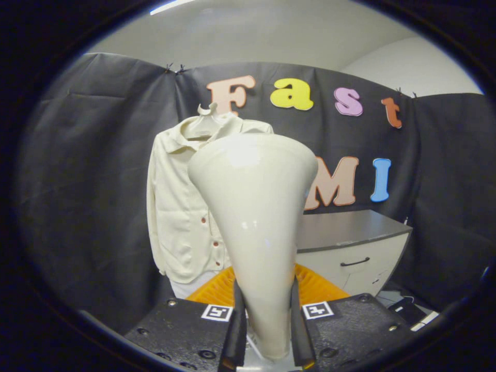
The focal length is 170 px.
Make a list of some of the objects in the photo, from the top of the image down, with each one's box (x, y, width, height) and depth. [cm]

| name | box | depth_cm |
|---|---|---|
| colorful letter | [207, 75, 49, 39] | 73.6 |
| colorful letter | [270, 78, 44, 33] | 76.7 |
| colorful letter | [334, 87, 29, 29] | 79.1 |
| colorful letter | [381, 98, 21, 31] | 79.8 |
| clothes hanger | [183, 102, 44, 38] | 45.1 |
| cream button jacket | [147, 103, 126, 181] | 45.3 |
| colorful letter | [304, 157, 55, 53] | 87.2 |
| colorful letter | [370, 158, 21, 44] | 87.3 |
| white drawer cabinet | [297, 210, 115, 86] | 46.3 |

